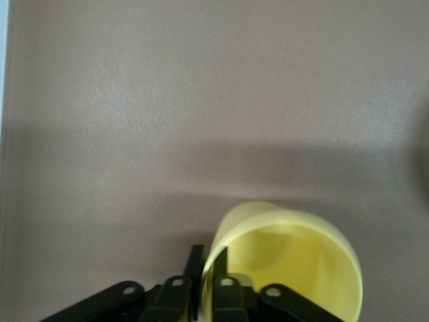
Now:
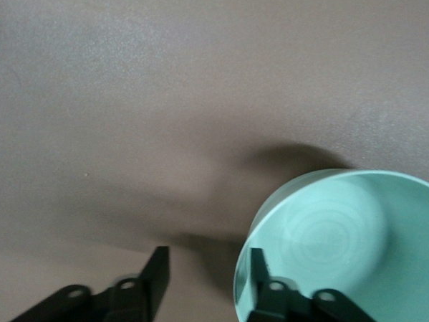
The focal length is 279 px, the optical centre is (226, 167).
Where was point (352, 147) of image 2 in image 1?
out of view
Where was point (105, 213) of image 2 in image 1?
[341, 159]
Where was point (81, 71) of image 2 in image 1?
[315, 44]
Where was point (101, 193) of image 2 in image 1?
[336, 142]
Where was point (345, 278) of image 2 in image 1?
out of view
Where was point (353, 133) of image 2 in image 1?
out of view
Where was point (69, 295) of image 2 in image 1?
on the gripper
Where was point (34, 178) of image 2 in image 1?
[280, 140]
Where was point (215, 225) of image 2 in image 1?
out of view
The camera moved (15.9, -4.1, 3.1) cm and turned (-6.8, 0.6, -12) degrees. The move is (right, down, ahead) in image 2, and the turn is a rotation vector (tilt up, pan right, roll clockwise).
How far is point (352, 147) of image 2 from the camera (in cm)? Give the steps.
Same point in image 1: out of view, so can't triangulate
Depth: about 16.3 cm
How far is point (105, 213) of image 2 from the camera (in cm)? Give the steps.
Same point in image 1: (341, 159)
Lens distortion: small
With the camera's turn undone = (341, 159) rotated by (6.8, -0.6, 12) degrees = (341, 150)
Parallax in x = 341 - 105 = 236 px
Pixels from centre = 341 - 226 = 115 px
Depth = (focal length * move right - pixels from centre * move ahead) / parallax = (279 * 15.9 - 115 * 3.1) / 236 = (4436.1 - 356.5) / 236 = 4079.6 / 236 = 17.3 cm
